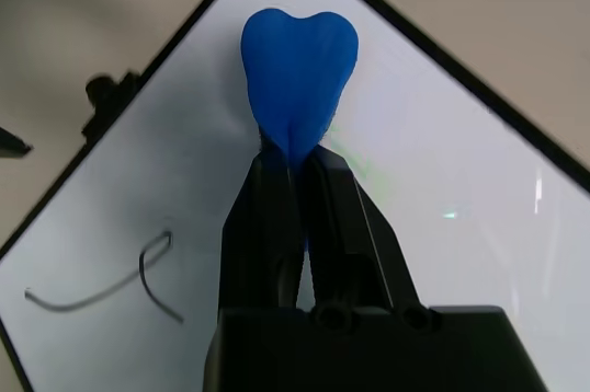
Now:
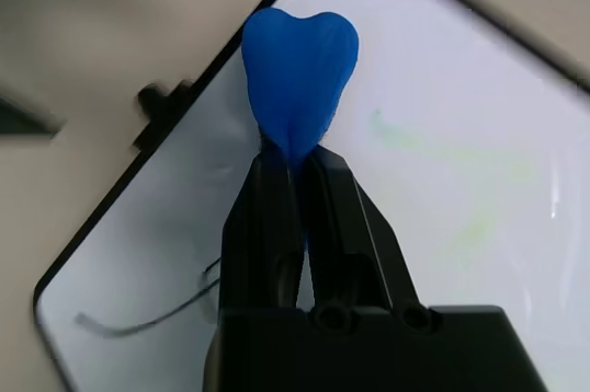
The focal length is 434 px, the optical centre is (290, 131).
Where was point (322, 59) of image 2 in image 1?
moved
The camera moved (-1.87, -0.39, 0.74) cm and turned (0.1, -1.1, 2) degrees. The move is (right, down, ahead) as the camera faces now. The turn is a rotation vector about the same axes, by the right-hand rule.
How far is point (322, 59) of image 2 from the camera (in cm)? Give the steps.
Match in image 1: it moved, so can't triangulate
Estimated depth ~ 12.3 cm
